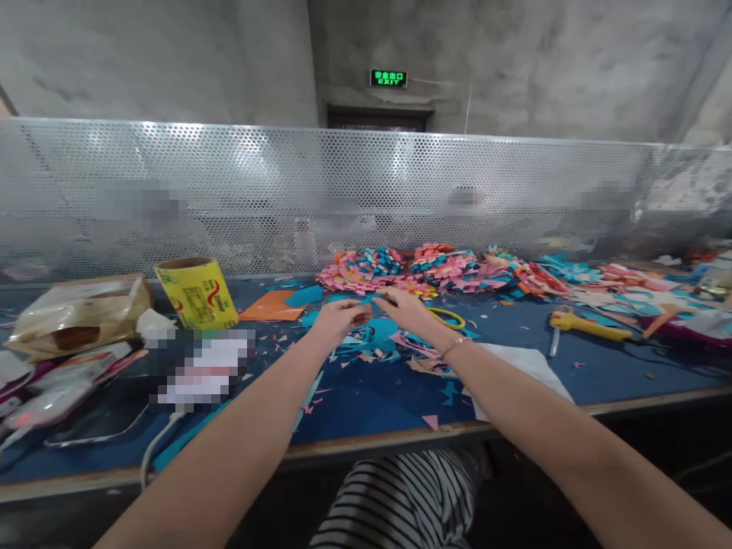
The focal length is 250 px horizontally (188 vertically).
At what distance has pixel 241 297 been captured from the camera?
24.69 inches

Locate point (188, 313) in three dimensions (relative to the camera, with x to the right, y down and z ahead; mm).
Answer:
(-299, 88, 421)

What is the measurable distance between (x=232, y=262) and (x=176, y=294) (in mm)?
450

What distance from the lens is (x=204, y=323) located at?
1.424 ft

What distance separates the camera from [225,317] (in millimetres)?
455

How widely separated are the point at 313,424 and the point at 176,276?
33.8 cm

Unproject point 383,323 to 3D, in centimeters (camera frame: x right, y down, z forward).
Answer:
(3.5, 12.4, 46.9)

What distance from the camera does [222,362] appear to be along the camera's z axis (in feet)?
1.20

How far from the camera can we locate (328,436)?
0.825 feet

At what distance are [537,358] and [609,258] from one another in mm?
889

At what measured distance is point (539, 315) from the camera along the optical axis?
501mm

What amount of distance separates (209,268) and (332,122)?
93.55 inches

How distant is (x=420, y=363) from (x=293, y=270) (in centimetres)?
57.8

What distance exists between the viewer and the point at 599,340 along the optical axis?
1.356 feet

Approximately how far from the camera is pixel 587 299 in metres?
0.57

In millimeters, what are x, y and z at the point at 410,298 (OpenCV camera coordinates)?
(66, 48, 365)

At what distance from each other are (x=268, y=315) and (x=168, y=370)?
0.21 m

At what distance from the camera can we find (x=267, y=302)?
0.58m
